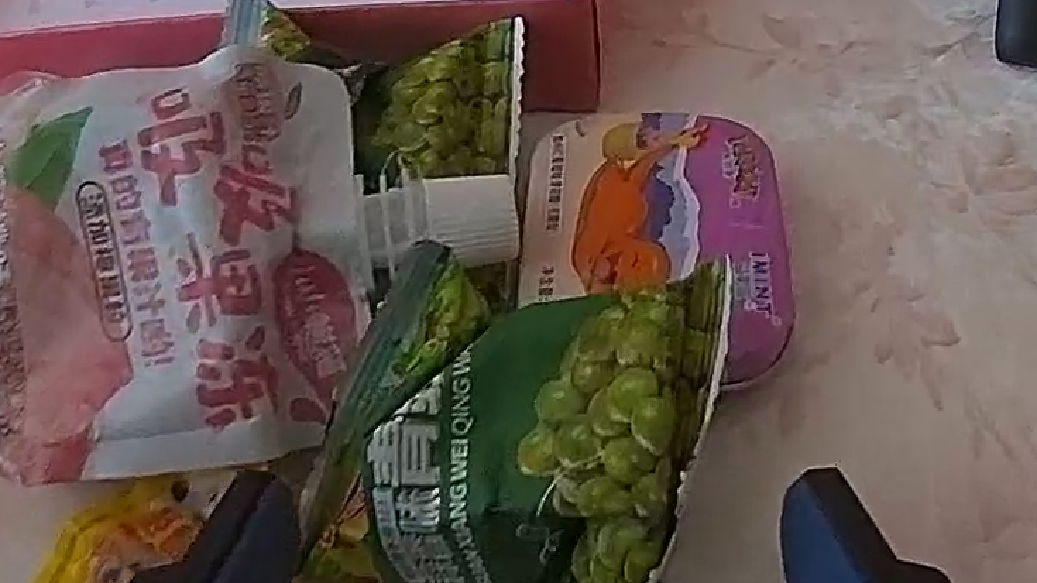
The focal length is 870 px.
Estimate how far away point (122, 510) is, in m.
0.125
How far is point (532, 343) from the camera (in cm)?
12.2
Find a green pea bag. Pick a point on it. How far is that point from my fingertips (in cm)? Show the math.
Where the fingertips would meet: pixel (553, 491), depth ≈ 12.9 cm
Green pea bag: pixel (522, 465), depth ≈ 11.4 cm
Forward = object depth - fingertip depth = 11.4 - 12.9 = -1.5 cm
Right of the fingertips ≈ -0.4 cm
Down from the fingertips ≈ -0.8 cm
Straight-line distance = sqrt(forward^2 + right^2 + down^2) = sqrt((-1.5)^2 + (-0.4)^2 + (-0.8)^2) = 1.7 cm
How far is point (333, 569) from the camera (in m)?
0.128
